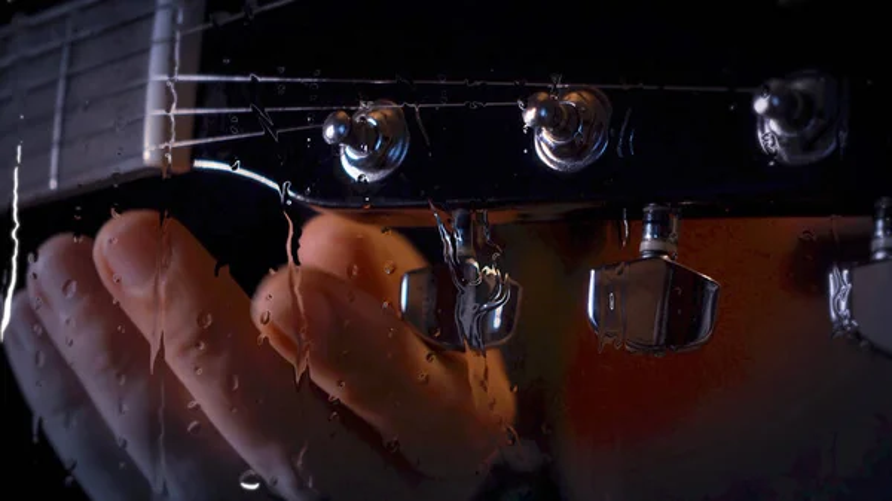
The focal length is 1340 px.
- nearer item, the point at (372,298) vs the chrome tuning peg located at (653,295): The chrome tuning peg located at (653,295)
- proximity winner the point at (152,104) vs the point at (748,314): The point at (748,314)
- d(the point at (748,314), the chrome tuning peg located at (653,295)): 0.039 m
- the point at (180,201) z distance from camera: 0.319 m
